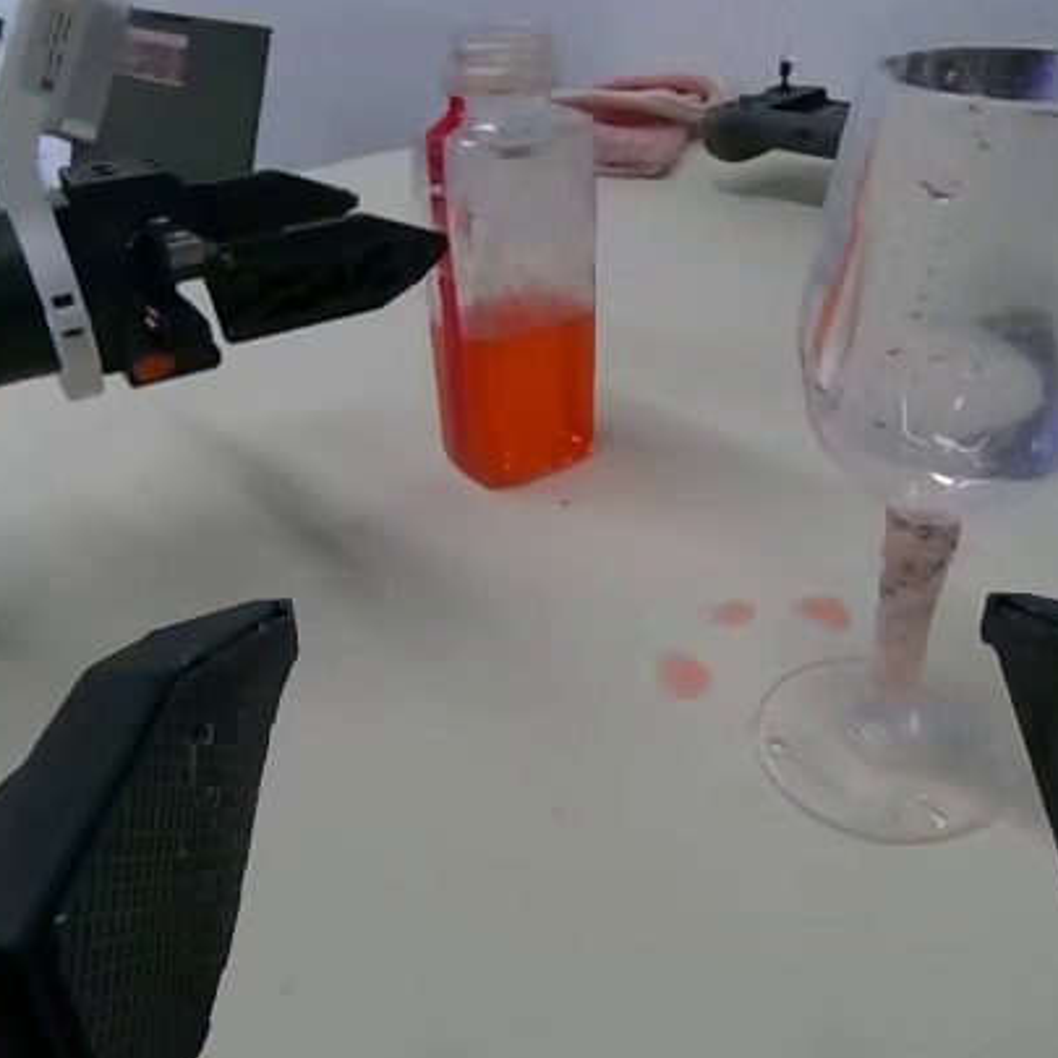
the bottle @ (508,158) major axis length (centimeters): 16.4
